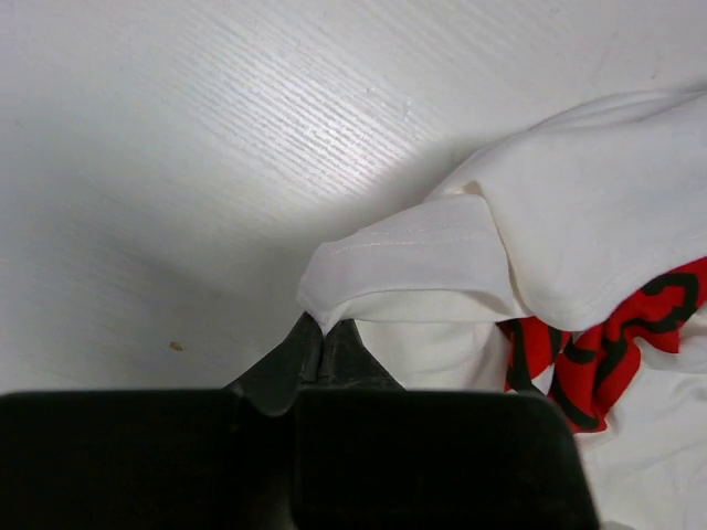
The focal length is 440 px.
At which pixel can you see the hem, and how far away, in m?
(403,248), 0.171 m

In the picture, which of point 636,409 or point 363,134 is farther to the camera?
point 636,409

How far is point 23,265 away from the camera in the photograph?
17.0 cm

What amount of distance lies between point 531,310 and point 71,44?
8.59 inches

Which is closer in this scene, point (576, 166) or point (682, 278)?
point (576, 166)

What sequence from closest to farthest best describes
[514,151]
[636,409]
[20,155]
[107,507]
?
1. [107,507]
2. [20,155]
3. [514,151]
4. [636,409]

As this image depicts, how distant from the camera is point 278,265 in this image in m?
0.194

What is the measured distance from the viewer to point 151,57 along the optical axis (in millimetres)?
165

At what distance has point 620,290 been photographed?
0.206m

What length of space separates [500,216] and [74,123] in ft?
0.580

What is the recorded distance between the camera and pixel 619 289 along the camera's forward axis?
206 millimetres

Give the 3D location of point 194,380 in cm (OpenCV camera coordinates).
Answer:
(-6.8, 5.0, 19.6)

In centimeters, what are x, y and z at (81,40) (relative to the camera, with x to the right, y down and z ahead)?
(-9.8, -8.5, 15.9)

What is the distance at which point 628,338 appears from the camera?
0.237m

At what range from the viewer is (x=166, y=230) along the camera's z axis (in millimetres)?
179

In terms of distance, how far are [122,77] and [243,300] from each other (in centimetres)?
10.1

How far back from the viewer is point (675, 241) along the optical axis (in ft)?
0.696
